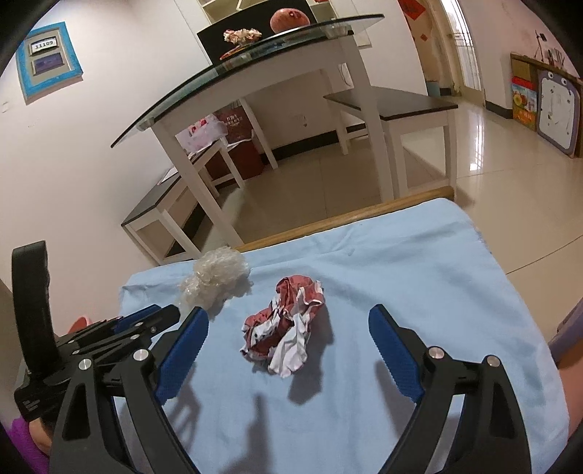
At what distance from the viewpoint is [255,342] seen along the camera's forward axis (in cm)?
14.5

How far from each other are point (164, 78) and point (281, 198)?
1442mm

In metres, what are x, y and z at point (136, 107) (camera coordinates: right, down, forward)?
(-1.014, -0.929, 1.002)

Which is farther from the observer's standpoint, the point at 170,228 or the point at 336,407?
the point at 170,228

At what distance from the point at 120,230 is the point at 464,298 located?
49.32 inches

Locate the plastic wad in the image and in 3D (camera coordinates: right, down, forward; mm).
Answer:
(218, 276), at (-72, 29, 215)

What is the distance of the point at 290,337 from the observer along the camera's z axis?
0.133 m

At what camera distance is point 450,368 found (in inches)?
2.23

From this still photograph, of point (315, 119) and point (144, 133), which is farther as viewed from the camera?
point (315, 119)

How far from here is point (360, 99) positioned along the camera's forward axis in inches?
19.21

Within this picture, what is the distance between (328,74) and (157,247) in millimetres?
1563

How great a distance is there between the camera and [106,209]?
32.23 inches

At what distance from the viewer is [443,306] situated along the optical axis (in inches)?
5.30

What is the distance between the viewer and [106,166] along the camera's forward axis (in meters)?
0.814

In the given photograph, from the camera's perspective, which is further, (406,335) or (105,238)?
(105,238)

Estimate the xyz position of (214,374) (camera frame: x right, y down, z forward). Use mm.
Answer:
(-69, 115, 173)

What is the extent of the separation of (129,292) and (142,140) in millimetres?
1269

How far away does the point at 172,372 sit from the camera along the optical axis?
67 mm
